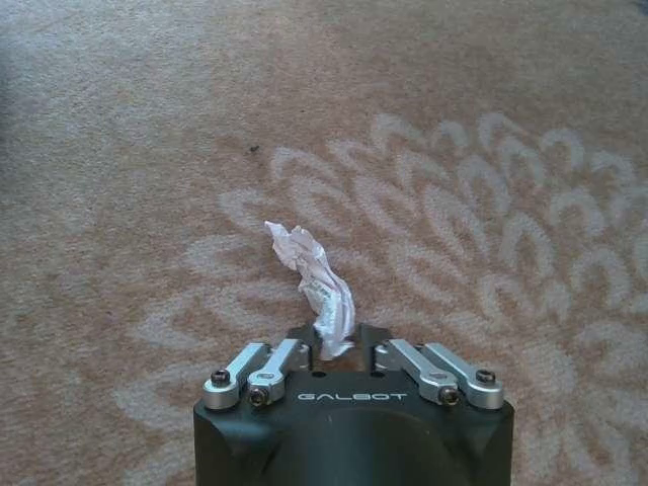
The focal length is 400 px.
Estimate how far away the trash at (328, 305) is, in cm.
24.2
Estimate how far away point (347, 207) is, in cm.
28.3
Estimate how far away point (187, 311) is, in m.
0.229
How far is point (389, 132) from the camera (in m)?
0.333
